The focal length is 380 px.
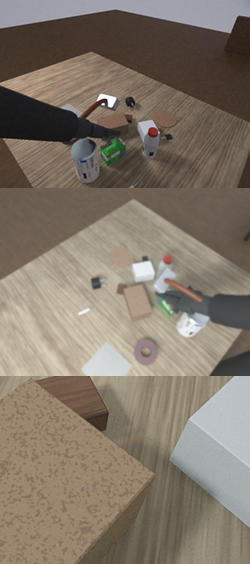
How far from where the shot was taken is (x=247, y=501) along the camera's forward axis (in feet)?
0.60

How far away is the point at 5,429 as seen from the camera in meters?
0.14

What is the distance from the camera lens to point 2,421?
5.67 inches

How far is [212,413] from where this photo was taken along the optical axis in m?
0.18

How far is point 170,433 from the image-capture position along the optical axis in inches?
8.53

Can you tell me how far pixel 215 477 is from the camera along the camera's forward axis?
7.37 inches

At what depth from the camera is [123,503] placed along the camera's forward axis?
0.442 feet

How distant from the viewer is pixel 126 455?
144 mm
